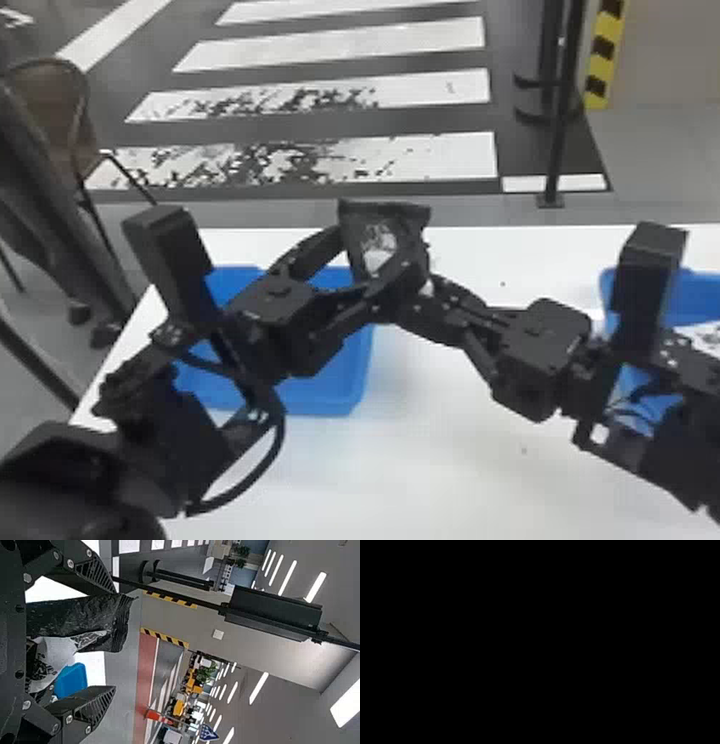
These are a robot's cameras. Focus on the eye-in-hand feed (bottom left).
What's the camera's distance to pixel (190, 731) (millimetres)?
8369 mm
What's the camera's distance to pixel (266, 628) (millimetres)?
1611 mm
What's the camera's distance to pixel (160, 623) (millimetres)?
2652 mm
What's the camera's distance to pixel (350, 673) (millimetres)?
2050 mm
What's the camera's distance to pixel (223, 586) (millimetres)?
11524 mm
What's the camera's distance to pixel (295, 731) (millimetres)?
2671 mm
